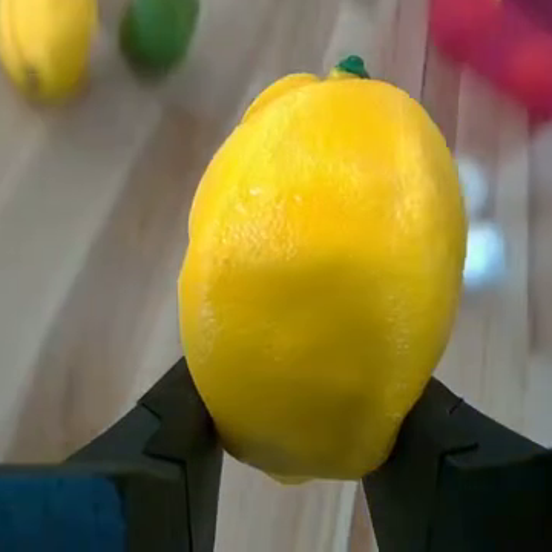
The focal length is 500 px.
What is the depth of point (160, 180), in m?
0.27
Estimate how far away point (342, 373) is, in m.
0.07
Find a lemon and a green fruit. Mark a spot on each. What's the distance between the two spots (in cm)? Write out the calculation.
Lemon: pixel (321, 275), depth ≈ 6.6 cm
Green fruit: pixel (151, 25), depth ≈ 26.0 cm
Gap across the image ≈ 14.5 cm
Depth gap = 26.0 − 6.6 = 19.4 cm
Straight-line distance = √(gap across the image² + depth gap²) = √(14.5² + 19.4²) = 24.2 cm
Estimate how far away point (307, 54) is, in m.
0.36
